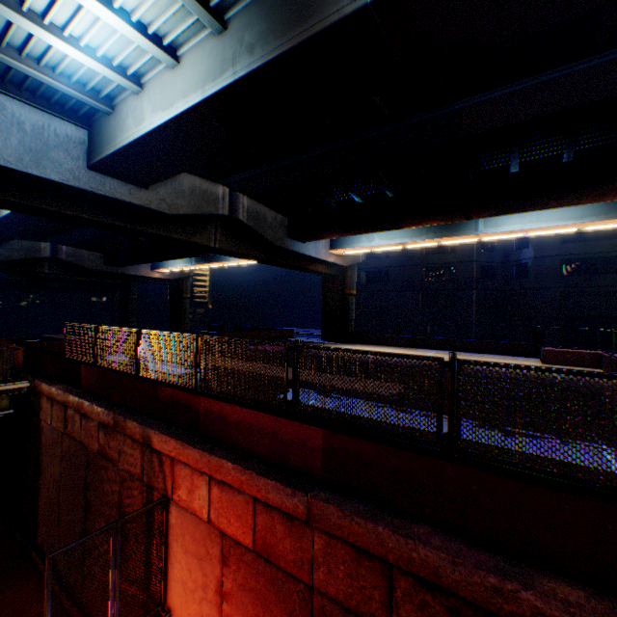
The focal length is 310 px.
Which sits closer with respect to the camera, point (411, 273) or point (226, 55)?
point (226, 55)

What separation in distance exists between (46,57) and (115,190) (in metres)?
4.16

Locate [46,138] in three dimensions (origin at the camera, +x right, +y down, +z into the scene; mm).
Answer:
(-8365, -5438, 9859)

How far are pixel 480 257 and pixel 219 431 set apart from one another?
34346 mm

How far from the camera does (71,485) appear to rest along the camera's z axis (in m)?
9.79

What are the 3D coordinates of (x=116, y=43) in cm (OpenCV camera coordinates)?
(-477, -656, 765)

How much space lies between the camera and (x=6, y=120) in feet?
29.8

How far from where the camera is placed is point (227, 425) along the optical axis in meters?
6.05

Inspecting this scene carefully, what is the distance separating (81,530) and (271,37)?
547 inches

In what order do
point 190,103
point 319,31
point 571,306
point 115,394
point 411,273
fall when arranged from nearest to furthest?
1. point 319,31
2. point 190,103
3. point 115,394
4. point 571,306
5. point 411,273

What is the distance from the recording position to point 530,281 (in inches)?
1187

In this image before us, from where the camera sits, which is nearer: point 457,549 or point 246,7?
point 457,549

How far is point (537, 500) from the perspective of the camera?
3299 millimetres

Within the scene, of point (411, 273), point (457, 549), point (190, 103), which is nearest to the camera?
point (457, 549)

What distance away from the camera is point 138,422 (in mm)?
7230

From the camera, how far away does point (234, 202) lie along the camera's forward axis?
16547 millimetres

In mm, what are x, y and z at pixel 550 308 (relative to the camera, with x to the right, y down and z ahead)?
(22768, -45, 28969)

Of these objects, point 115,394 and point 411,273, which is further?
point 411,273

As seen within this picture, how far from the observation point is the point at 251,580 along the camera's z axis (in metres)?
5.36

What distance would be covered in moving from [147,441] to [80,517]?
208 inches

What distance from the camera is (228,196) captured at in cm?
1616

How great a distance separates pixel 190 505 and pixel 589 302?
3547 cm

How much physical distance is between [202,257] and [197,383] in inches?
1145
